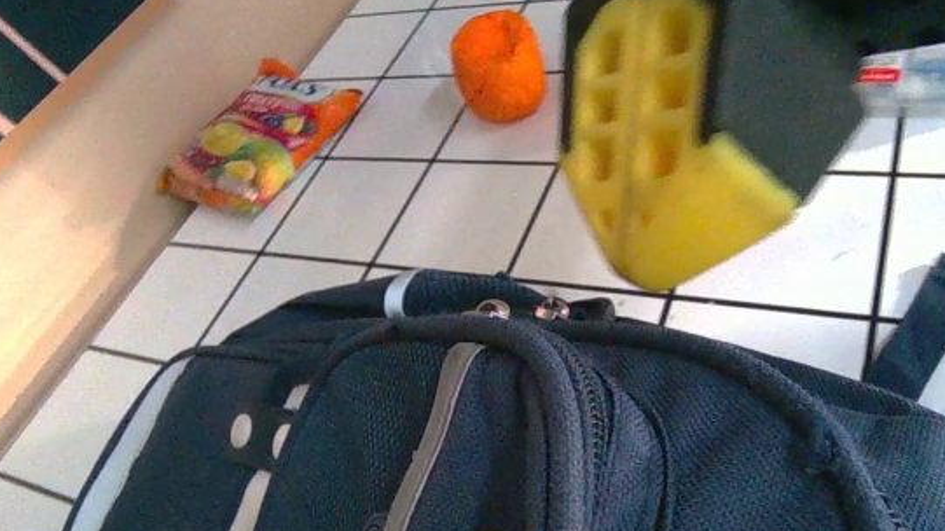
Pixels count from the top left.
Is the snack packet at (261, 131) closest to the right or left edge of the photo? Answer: left
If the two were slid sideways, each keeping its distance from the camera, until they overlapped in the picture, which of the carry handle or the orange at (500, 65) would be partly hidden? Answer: the orange
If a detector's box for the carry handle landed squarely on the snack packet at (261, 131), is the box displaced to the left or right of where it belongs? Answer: left
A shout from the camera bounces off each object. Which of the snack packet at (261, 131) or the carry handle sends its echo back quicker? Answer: the carry handle
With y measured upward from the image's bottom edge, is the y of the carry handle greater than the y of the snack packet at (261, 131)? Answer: no
